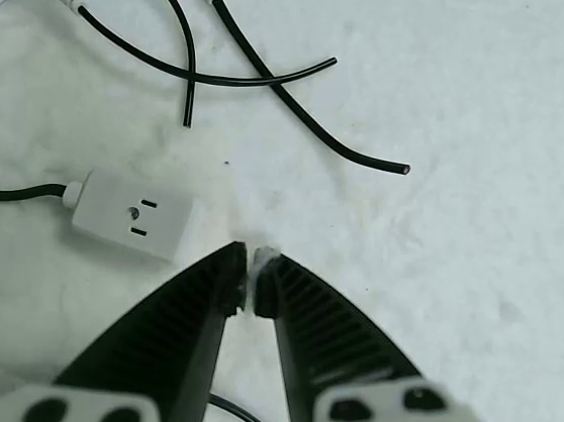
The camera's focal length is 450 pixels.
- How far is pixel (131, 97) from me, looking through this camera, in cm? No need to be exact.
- 21 centimeters
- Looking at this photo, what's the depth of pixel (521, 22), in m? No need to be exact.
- 0.23 meters
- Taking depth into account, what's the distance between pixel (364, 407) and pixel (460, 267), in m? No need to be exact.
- 0.15 meters
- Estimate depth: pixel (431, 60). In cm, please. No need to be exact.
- 22 centimeters
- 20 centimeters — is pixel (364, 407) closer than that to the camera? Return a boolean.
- true
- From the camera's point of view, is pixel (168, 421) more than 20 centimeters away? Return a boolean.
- false
